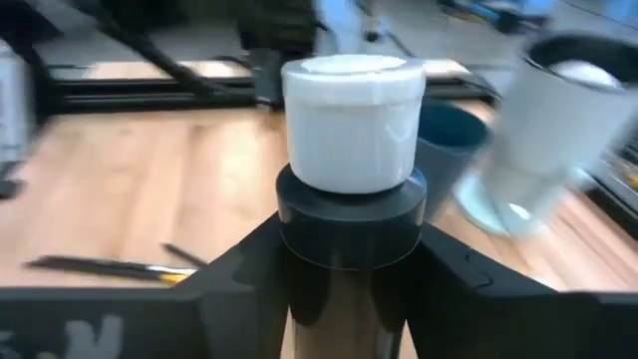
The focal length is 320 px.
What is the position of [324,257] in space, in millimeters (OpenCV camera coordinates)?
(2, 18, 75)

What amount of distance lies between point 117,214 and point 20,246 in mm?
85

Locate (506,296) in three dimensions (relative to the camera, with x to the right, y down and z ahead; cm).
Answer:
(3.1, 1.9, 5.2)

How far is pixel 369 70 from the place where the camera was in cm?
6.7

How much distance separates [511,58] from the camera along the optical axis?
3086 millimetres

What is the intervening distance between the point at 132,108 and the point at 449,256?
0.539m

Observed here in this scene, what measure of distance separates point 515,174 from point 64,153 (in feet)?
1.755

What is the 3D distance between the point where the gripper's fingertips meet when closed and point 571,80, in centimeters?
24.6

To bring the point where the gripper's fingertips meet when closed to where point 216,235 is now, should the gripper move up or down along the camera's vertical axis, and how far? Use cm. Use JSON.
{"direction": "down", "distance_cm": 3.9}

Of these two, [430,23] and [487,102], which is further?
[430,23]

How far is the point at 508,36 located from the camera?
11.690 ft

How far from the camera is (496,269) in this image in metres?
0.065

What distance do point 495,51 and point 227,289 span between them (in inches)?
152.59

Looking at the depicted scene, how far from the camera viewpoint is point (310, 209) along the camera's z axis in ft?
0.238

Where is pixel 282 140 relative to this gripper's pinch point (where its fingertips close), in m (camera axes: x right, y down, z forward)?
(-0.059, -0.078, 0.361)

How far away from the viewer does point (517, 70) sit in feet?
0.926

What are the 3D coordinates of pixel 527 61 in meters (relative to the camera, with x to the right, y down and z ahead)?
(0.177, -0.100, 0.267)

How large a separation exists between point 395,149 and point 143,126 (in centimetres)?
48.9

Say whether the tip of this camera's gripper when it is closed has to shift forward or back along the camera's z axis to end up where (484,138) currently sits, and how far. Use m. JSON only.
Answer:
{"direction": "forward", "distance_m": 0.183}

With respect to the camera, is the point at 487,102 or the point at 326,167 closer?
the point at 326,167

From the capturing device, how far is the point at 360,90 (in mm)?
64

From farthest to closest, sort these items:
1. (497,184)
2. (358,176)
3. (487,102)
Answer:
(487,102), (497,184), (358,176)

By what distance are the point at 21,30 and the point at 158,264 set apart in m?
0.356

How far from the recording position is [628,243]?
0.374 metres

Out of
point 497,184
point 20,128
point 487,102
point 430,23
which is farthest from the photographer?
point 430,23

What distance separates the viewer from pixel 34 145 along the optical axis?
1.386 ft

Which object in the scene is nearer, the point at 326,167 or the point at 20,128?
the point at 326,167
